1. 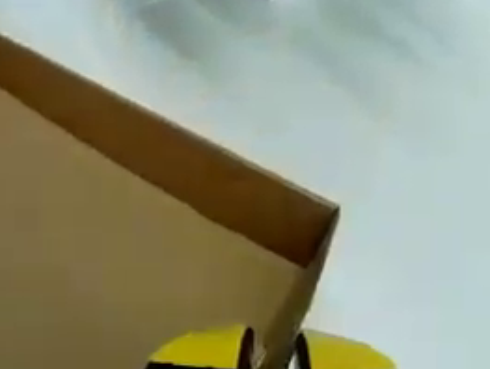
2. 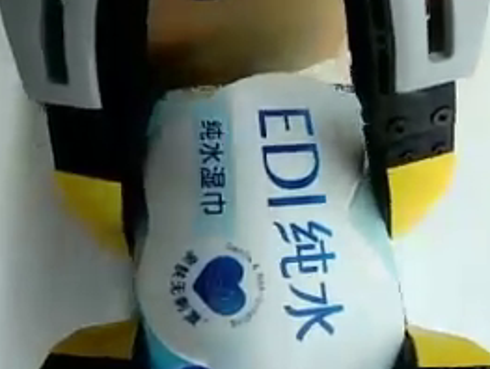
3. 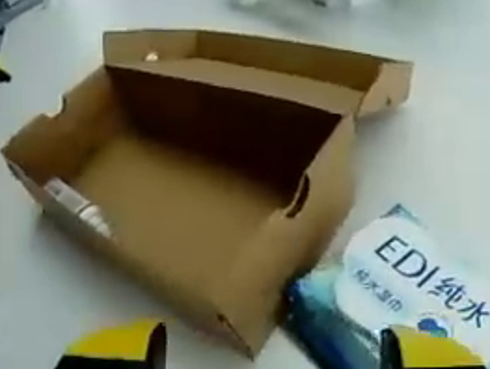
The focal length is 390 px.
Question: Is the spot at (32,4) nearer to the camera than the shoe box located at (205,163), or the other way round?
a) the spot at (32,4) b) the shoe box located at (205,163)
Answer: b) the shoe box located at (205,163)

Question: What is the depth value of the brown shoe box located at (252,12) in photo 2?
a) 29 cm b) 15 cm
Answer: b) 15 cm

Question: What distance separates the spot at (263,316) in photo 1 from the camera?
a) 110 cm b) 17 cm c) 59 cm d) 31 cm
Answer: b) 17 cm

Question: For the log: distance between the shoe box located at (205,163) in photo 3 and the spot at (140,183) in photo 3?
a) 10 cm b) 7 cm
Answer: b) 7 cm

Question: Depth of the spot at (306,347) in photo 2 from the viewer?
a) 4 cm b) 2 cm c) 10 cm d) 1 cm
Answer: c) 10 cm

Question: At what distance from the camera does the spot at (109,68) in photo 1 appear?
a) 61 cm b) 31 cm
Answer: b) 31 cm

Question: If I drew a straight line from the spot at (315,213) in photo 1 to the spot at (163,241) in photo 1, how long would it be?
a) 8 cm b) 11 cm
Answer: a) 8 cm

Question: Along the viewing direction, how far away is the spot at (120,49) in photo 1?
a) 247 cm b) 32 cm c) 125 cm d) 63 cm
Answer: b) 32 cm

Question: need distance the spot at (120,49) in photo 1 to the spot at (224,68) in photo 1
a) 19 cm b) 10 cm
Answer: b) 10 cm

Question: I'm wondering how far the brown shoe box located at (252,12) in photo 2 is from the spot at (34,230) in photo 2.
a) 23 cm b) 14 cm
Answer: b) 14 cm

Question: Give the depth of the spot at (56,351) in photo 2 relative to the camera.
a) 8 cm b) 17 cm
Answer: a) 8 cm

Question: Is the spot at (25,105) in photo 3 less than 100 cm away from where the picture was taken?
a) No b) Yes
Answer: b) Yes

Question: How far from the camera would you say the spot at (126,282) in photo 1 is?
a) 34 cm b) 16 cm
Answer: b) 16 cm

